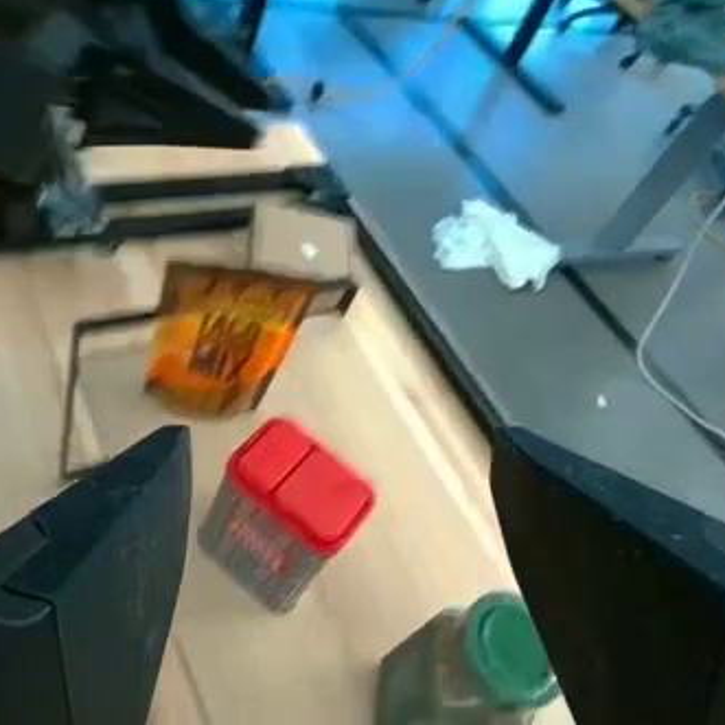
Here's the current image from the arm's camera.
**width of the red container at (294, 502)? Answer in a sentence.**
The real width of the red container at (294, 502) is roughly 61 mm.

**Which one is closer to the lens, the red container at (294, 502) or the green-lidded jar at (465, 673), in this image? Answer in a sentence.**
Of the red container at (294, 502) and the green-lidded jar at (465, 673), the lower depth value goes to the green-lidded jar.

